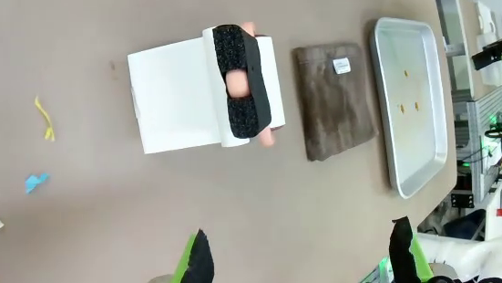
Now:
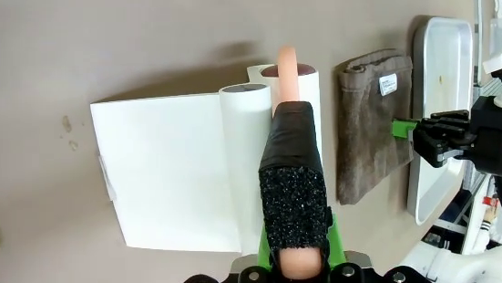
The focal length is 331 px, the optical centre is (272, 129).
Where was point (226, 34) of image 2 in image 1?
[211, 23]
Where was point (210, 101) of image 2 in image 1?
[197, 40]
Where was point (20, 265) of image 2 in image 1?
[67, 159]
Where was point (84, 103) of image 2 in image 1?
[124, 55]
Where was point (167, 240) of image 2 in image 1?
[172, 142]
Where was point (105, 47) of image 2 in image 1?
[137, 25]
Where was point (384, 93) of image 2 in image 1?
[338, 72]
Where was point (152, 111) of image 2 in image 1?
[165, 52]
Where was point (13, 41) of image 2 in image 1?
[83, 16]
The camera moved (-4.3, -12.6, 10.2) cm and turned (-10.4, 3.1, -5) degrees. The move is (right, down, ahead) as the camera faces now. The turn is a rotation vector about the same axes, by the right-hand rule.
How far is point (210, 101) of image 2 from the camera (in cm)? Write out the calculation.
In image 1: (197, 40)
Lens distortion: small
Corrected for the turn = (197, 40) rotated by (10.4, -3.1, 5) degrees = (183, -38)
Shift in y = -38 - 101 = -139 px
Pixels from centre = -38 - 129 = -167 px
Depth = (focal length * move down - pixels from centre * move ahead) / shift = (331 * (-12.6) - (-167) * 10.2) / (-139) = (-4170.6 - (-1703.4)) / (-139) = -2467.2 / (-139) = 17.7 cm
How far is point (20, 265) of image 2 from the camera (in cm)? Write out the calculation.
In image 1: (67, 159)
Lens distortion: too large to triangulate
Estimated depth: about 15.8 cm
